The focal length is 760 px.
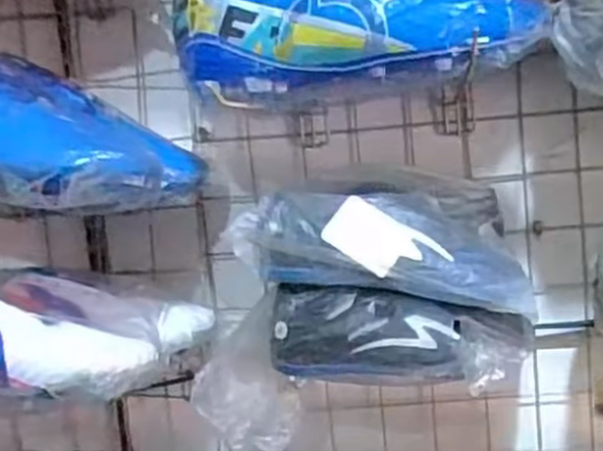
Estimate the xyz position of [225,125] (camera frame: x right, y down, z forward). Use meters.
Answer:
(-0.067, -0.090, 0.734)

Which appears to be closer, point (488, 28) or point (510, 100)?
point (488, 28)

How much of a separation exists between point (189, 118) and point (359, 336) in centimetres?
29.8

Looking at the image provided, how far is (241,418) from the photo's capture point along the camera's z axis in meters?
0.608

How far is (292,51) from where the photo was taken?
0.556 metres

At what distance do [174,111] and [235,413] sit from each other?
294 millimetres

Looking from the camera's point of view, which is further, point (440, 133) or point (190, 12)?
point (440, 133)

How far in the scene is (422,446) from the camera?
706mm

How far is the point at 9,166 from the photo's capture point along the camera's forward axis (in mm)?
554

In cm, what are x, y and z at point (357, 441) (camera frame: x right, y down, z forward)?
(5.3, 20.7, 71.5)

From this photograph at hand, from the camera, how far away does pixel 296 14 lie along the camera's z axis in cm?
55.3

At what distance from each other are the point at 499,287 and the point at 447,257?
4.4 centimetres

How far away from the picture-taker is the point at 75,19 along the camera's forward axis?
2.450 feet

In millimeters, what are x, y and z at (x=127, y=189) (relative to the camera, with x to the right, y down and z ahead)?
(-118, -23, 556)

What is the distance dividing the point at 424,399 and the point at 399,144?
0.241 meters

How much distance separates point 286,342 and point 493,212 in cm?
19.7

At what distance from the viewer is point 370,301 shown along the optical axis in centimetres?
54.5

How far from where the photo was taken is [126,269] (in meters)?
0.747

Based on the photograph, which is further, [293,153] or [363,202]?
[293,153]

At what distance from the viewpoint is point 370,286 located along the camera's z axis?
0.542m

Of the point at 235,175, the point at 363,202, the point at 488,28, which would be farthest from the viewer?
the point at 235,175

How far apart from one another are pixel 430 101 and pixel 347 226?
0.659 feet

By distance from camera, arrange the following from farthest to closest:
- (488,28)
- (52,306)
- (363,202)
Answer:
(52,306) > (363,202) > (488,28)
